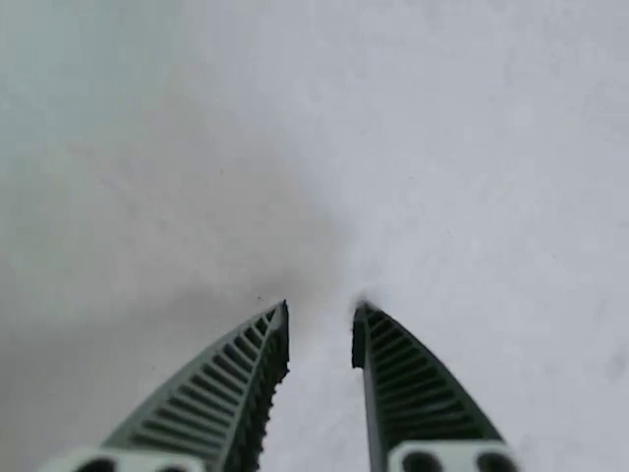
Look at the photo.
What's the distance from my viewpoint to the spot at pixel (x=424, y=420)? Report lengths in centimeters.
From the lens, the spot at pixel (x=424, y=420) is about 8.7 cm away.
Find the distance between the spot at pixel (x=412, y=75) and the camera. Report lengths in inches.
Measured from the camera, the spot at pixel (x=412, y=75) is 5.9 in away.
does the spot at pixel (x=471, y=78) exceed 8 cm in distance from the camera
Yes.
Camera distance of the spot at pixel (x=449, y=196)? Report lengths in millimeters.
The spot at pixel (x=449, y=196) appears at a camera distance of 147 mm.
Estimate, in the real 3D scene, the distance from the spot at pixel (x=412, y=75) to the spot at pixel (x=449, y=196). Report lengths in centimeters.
The vector from the spot at pixel (x=412, y=75) to the spot at pixel (x=449, y=196) has a length of 4.2 cm.
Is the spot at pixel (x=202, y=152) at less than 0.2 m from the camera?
Yes.
